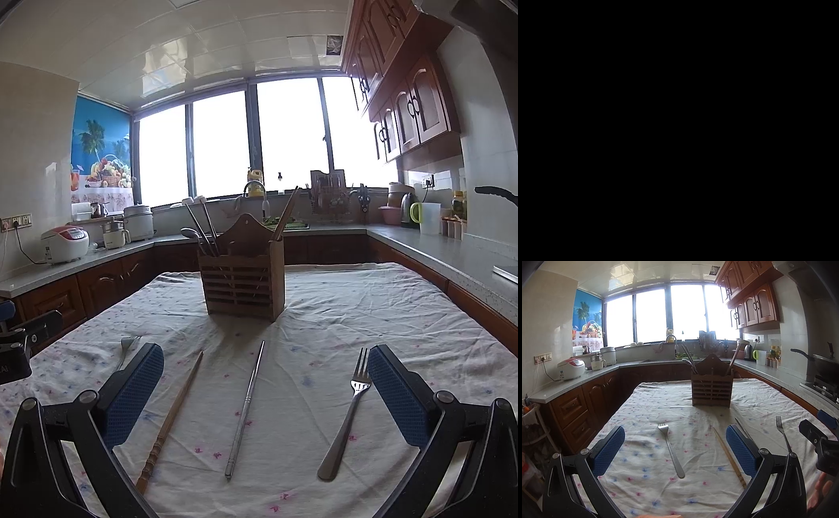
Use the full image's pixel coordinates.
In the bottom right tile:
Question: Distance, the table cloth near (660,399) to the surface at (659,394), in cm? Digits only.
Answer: 6.3

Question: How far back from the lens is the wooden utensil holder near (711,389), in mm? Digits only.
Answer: 407

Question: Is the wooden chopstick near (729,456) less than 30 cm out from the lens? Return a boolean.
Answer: true

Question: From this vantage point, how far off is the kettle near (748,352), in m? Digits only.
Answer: 1.351

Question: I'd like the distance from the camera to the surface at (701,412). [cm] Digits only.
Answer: 39.4

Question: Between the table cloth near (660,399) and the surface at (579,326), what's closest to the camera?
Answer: table cloth near (660,399)

